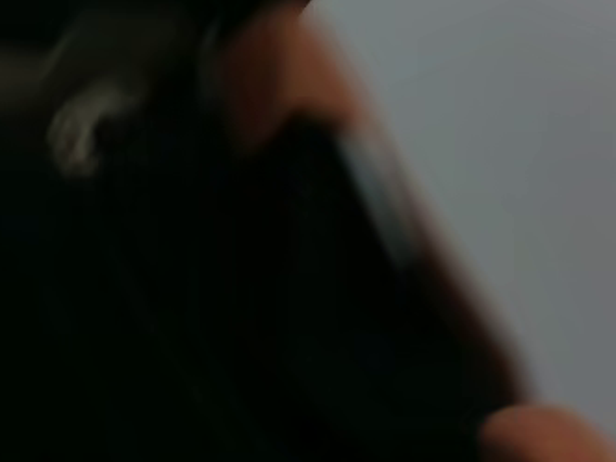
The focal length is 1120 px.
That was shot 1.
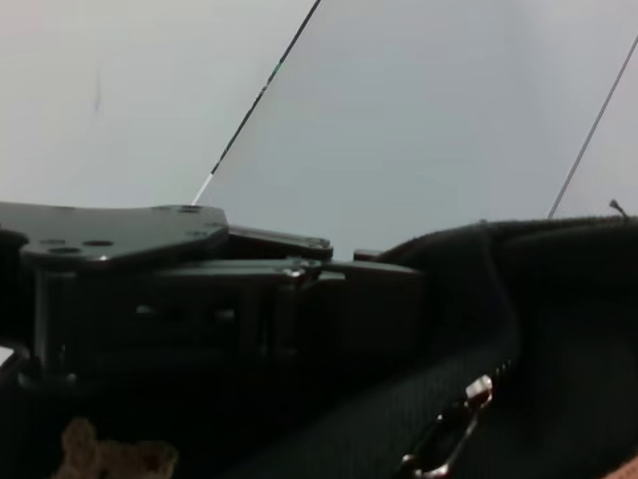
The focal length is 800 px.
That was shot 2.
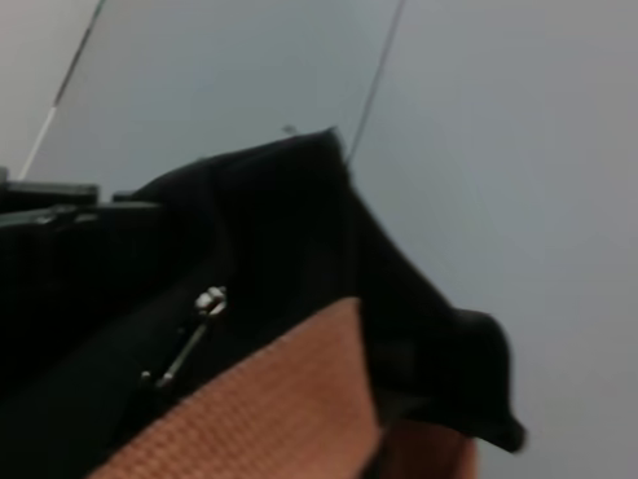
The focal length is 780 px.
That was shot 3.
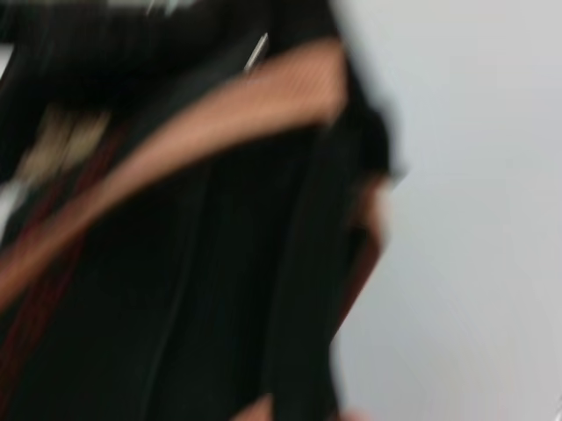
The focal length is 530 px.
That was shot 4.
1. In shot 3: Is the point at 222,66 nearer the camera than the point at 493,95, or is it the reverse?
the point at 493,95
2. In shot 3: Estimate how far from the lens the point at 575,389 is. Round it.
approx. 53 centimeters
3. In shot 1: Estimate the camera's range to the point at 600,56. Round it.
approx. 48 centimeters
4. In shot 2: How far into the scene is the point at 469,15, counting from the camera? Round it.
approx. 78 centimeters
